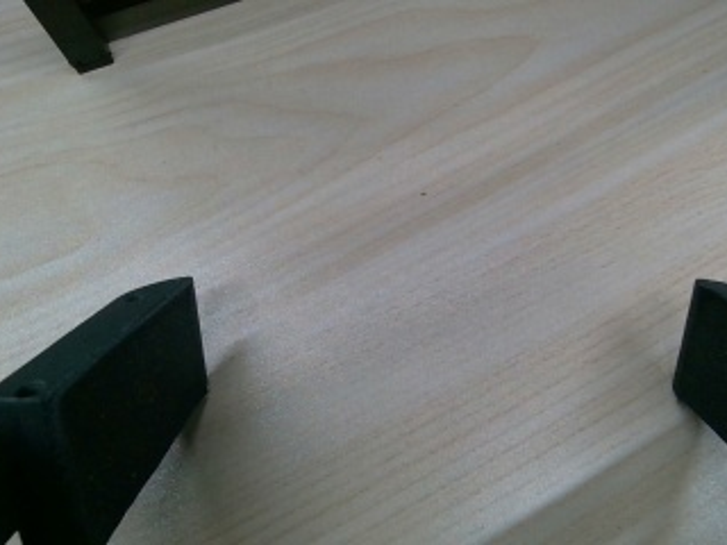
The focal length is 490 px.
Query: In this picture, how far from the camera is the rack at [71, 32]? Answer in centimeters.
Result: 19.2cm
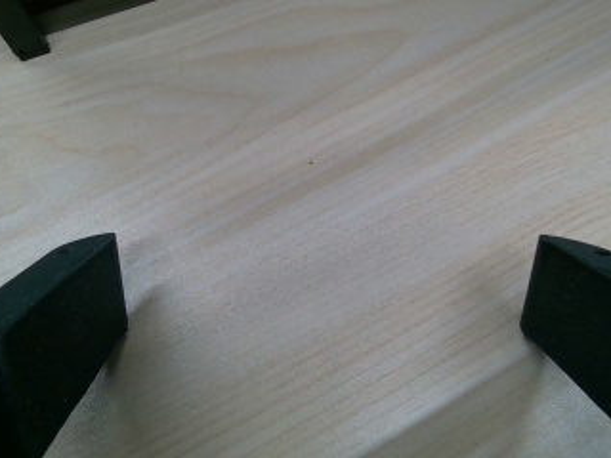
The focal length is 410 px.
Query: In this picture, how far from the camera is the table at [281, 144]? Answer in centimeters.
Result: 17.1cm
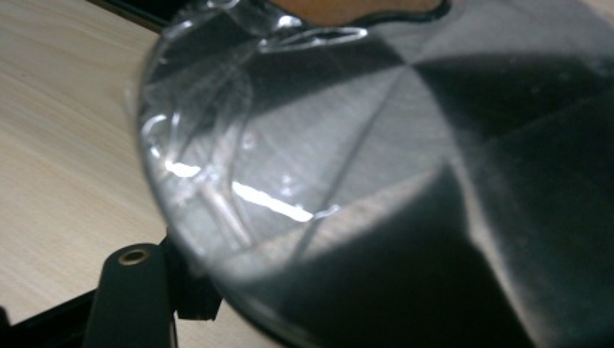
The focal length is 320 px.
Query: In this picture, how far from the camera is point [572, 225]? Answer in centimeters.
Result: 19.7cm
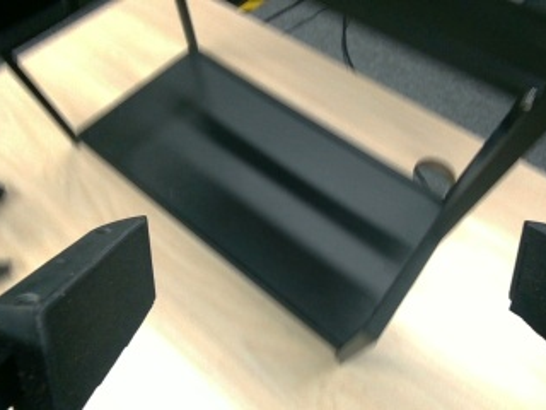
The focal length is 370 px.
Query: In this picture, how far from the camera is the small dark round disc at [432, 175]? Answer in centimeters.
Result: 49.0cm
